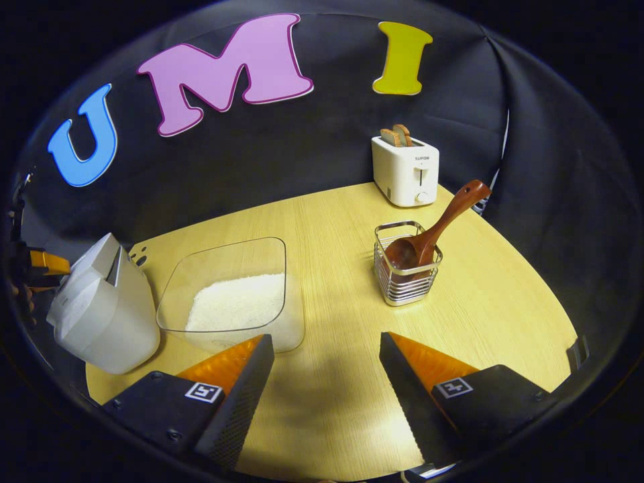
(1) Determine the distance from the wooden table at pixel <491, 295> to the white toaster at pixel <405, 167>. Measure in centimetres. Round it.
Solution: Somewhere around 34 centimetres.
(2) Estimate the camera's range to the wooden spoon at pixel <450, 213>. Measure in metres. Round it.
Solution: Around 0.22 metres.
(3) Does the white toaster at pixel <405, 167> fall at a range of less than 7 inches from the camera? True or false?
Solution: False.
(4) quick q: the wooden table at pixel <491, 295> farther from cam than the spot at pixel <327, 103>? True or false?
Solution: False.
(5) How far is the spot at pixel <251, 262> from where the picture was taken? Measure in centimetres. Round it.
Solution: Depth: 35 centimetres.
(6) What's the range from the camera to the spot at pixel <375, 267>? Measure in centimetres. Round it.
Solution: 35 centimetres.
